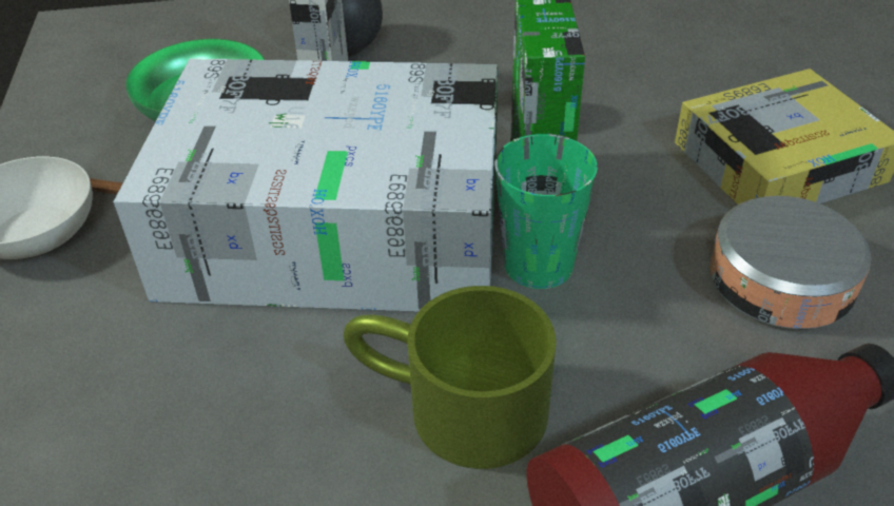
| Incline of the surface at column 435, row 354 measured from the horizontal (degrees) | 90 |
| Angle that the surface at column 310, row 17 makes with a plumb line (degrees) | 0 |
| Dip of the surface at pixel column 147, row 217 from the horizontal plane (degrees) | 90 |
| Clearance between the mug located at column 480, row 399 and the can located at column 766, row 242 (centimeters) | 12.8 |
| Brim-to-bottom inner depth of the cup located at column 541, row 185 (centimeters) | 7.6 |
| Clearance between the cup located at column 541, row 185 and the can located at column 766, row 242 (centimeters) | 7.9 |
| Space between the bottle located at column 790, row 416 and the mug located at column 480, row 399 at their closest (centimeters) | 2.4 |
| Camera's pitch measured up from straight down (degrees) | 47 |
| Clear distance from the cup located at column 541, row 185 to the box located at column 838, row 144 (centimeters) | 12.1 |
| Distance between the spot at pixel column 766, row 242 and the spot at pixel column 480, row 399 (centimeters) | 21.1 |
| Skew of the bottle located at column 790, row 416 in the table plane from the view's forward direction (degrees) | 64 |
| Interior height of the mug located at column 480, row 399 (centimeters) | 5.0 |
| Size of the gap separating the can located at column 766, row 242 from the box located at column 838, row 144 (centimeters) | 1.0 |
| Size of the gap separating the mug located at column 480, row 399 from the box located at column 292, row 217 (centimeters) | 3.4 |
